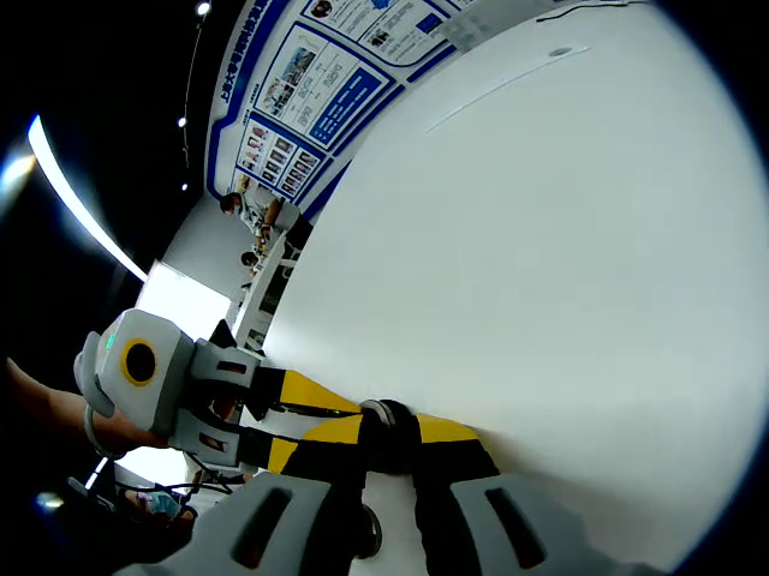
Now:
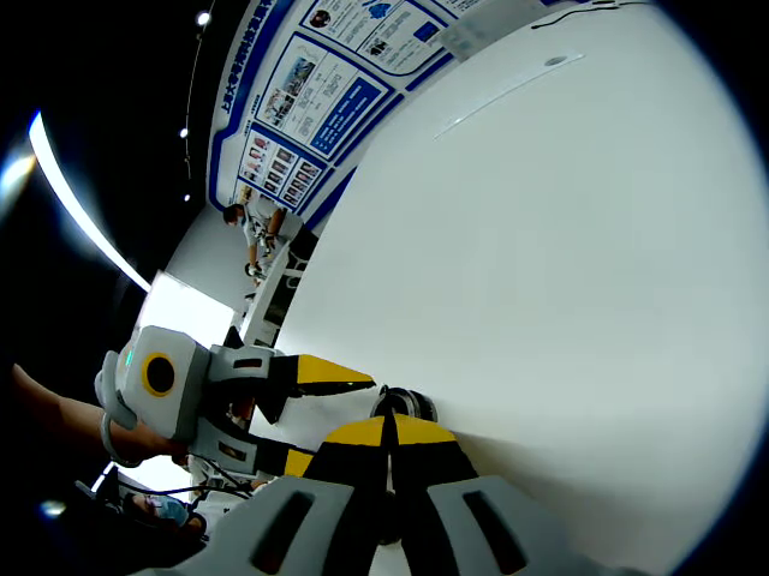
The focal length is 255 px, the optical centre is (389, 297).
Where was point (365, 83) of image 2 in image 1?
[366, 73]
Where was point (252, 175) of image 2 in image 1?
[250, 165]
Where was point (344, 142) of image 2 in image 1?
[343, 132]
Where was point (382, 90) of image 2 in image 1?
[383, 81]
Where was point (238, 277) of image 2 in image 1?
[235, 267]
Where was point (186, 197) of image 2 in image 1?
[184, 186]
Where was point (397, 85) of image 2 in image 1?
[398, 76]
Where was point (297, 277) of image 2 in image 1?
[292, 268]
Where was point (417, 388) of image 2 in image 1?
[395, 398]
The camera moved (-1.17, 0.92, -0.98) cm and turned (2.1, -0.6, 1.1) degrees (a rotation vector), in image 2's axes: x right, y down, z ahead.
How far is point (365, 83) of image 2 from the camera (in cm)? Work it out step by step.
In image 1: (366, 73)
Lens distortion: too large to triangulate
Depth ≈ 153.3 cm
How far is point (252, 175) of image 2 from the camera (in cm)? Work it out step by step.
In image 1: (250, 165)
Lens distortion: too large to triangulate
Depth ≈ 272.2 cm
